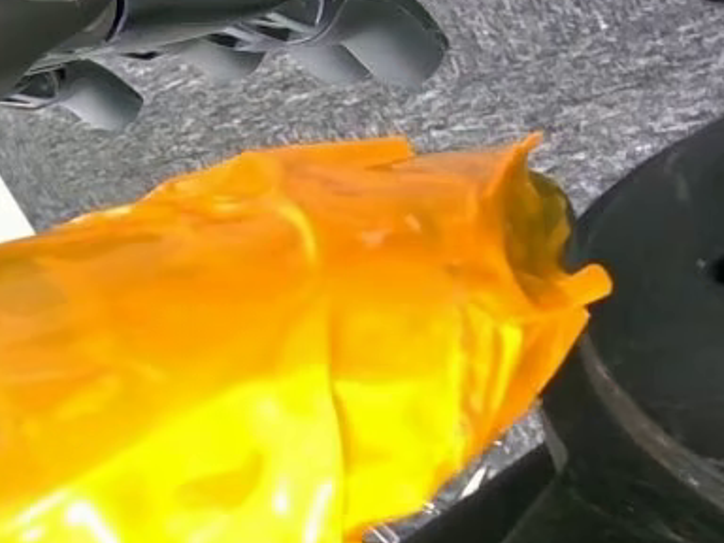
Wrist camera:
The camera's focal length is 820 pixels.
How far away from the viewer does the spot at (672, 476) sit? approx. 91 mm
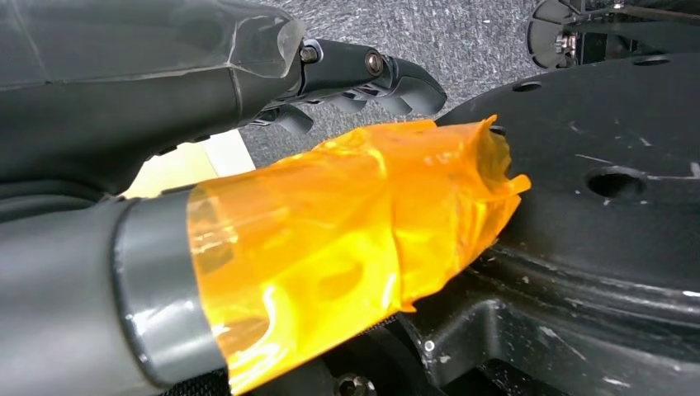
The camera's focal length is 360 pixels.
How far away from the viewer does the spot at (463, 74) sit? approx. 772 mm
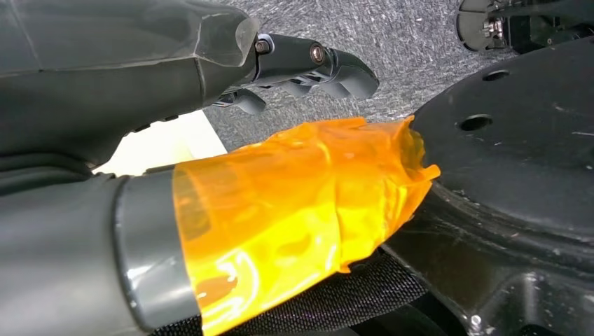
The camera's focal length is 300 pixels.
How far away from the viewer does the spot at (564, 216) sit? approx. 61 mm
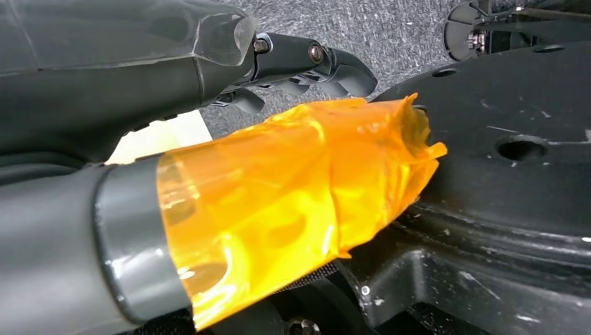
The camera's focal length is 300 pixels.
How far away from the viewer does the spot at (566, 128) sit? approx. 67 mm
